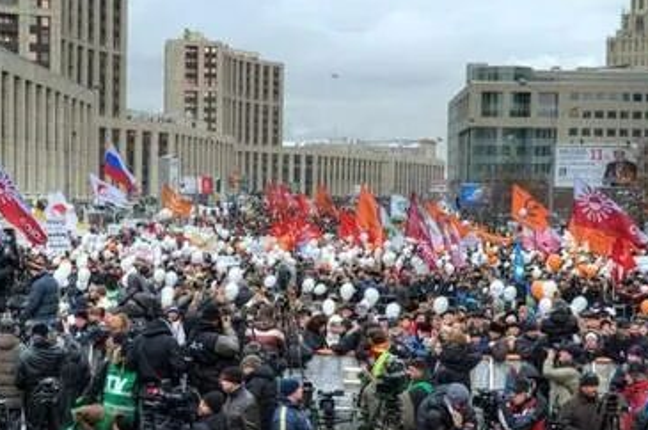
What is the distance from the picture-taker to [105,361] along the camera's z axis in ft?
41.3

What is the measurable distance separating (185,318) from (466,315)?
4.05m

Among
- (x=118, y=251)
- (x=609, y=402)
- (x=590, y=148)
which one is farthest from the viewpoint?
(x=590, y=148)

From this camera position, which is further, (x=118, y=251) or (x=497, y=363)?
(x=118, y=251)

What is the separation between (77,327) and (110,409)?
19.1 ft

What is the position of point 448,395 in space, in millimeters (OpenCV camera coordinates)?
(1053, 1531, 10988)

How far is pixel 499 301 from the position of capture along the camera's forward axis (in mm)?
25353

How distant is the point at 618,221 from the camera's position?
26100 mm

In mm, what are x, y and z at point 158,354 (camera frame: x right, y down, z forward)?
(-1607, 1356, 12514)

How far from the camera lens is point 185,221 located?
67023 mm

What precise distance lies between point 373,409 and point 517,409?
1549 millimetres

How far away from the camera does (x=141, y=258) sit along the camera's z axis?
28.7 m

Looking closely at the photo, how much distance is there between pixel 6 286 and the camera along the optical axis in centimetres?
1908

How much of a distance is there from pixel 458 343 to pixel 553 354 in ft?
9.13

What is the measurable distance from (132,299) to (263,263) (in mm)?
15144

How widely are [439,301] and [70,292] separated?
6975 mm

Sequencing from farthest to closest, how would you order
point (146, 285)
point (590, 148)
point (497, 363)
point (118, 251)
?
point (590, 148) → point (118, 251) → point (146, 285) → point (497, 363)

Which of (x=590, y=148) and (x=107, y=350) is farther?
(x=590, y=148)

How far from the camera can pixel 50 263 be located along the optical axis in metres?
28.0

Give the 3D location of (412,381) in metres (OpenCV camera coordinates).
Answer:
(0.84, 1.57, 12.22)

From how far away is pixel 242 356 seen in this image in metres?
12.9

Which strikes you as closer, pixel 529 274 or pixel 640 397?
pixel 640 397

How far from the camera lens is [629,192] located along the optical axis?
6619 centimetres
